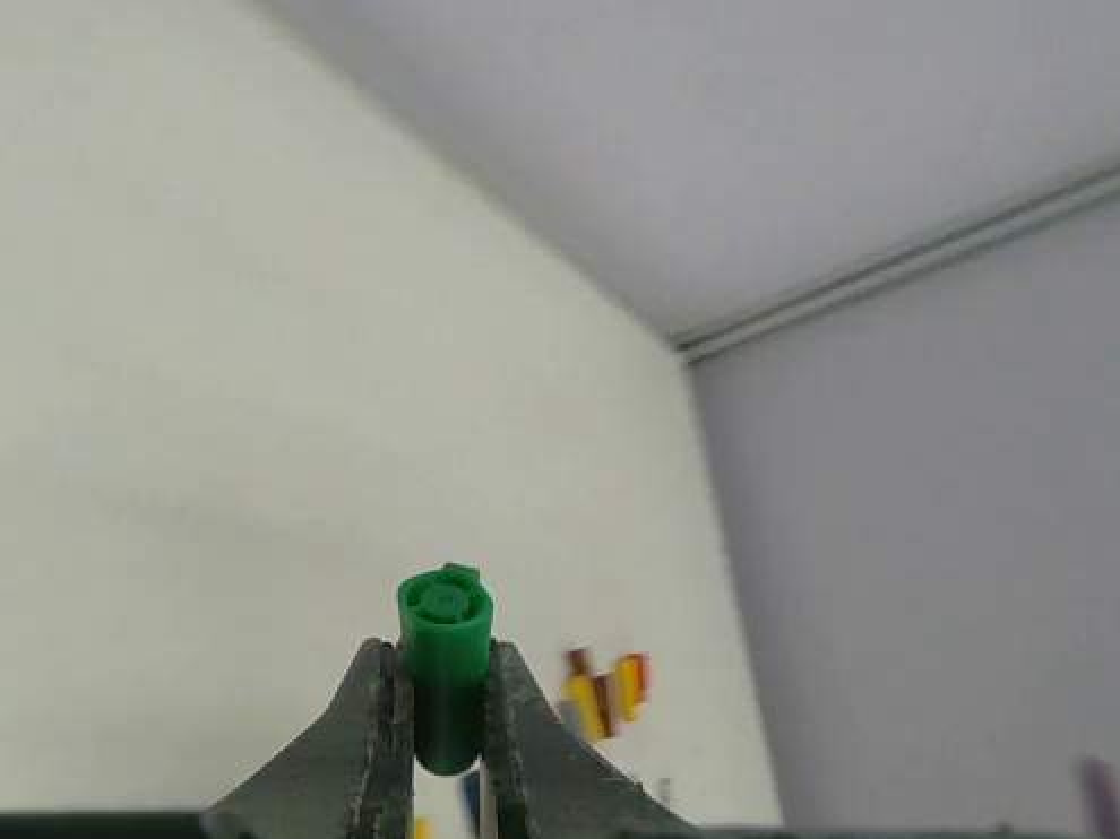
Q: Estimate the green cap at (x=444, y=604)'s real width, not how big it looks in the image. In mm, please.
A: 11 millimeters
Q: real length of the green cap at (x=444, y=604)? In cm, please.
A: 3.3 centimeters
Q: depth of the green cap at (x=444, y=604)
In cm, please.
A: 12.3 centimeters
